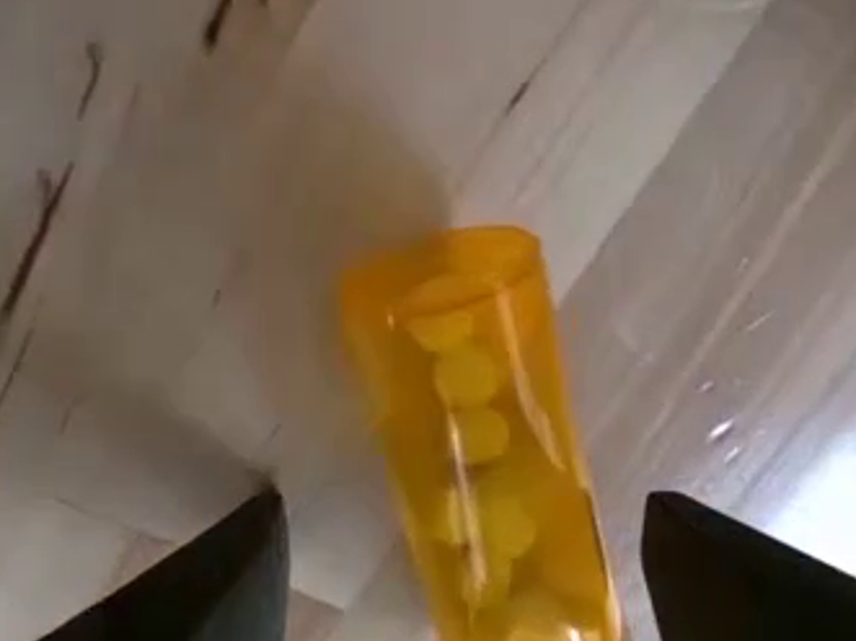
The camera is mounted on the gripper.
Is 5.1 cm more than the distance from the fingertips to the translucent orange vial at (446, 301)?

yes

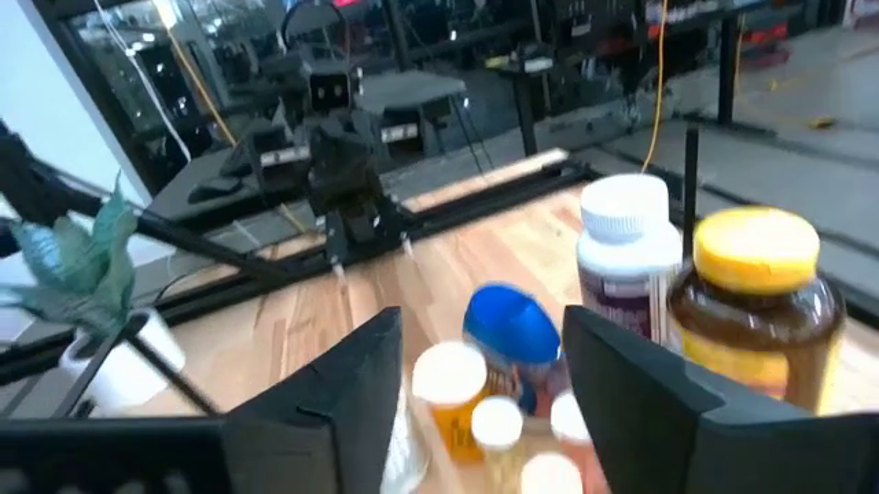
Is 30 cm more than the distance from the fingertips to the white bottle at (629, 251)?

yes

